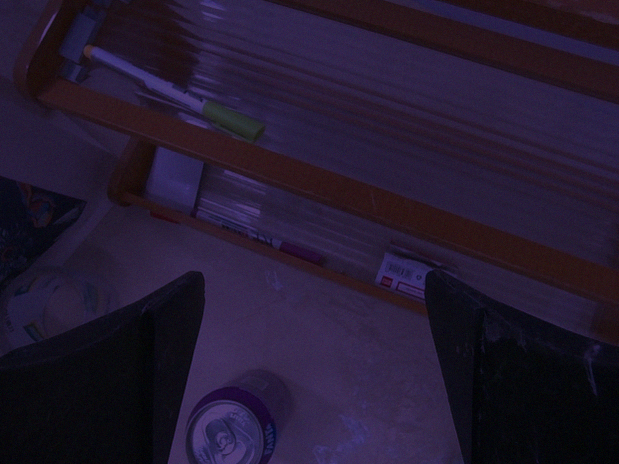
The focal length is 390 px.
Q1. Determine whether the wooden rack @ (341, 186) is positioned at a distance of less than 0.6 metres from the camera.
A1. yes

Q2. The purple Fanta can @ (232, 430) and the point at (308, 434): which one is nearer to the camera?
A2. purple Fanta can @ (232, 430)

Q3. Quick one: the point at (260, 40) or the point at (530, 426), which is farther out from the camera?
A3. point at (260, 40)

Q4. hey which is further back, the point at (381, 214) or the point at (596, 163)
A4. point at (596, 163)

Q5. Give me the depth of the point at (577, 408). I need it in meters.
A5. 0.061

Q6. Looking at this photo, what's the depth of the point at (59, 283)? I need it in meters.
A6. 0.407

